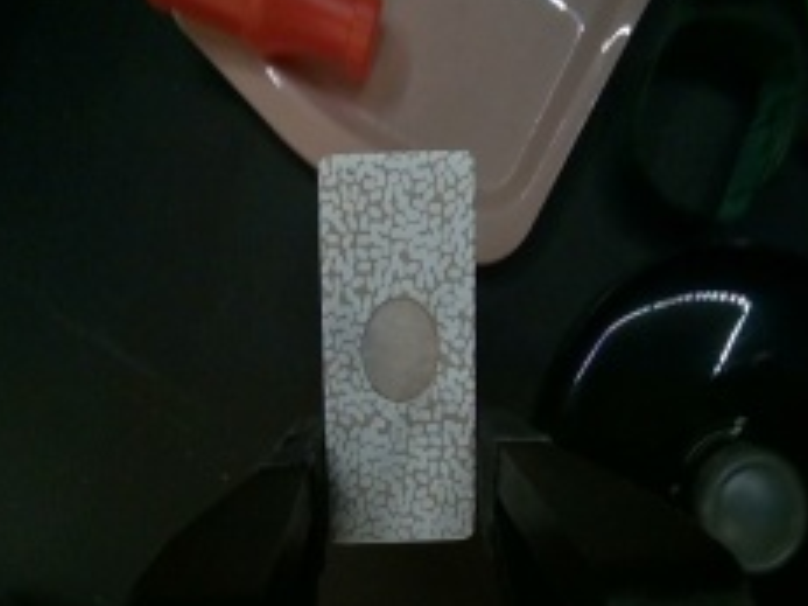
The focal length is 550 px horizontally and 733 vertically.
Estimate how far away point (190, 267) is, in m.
0.212
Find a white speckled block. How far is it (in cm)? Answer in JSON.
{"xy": [397, 338], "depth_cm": 12.2}
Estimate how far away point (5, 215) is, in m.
0.234
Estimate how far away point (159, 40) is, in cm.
21.2
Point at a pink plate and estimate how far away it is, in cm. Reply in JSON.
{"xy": [547, 92], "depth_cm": 17.6}
